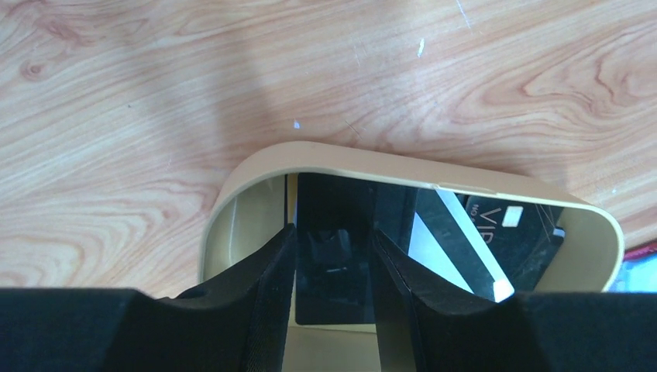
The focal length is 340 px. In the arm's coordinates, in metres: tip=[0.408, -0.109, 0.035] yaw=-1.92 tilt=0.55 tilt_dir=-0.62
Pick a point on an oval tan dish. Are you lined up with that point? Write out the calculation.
Oval tan dish: pixel (327, 348)
Where the gripper would land: (332, 231)
Gap right in the image ≈ -0.002 m
Gap up in the image ≈ -0.064 m
Image right, in the arm's axes = (cos(yaw), sin(yaw)) = (cos(-1.92), sin(-1.92)) = (-0.342, -0.940)
Image up, in the arm's axes = (-sin(yaw), cos(yaw)) = (0.940, -0.342)
Move = gap right · image right + gap up · image up = -0.002 · (-0.342, -0.940) + (-0.064) · (0.940, -0.342) = (-0.059, 0.024) m
Target = tip + move = (0.408, -0.109) + (-0.059, 0.024) = (0.349, -0.085) m
Length of the move = √((-0.059)² + 0.024²) = 0.064 m
Lined up (within 0.02 m)? 0.064 ≥ 0.02, so no
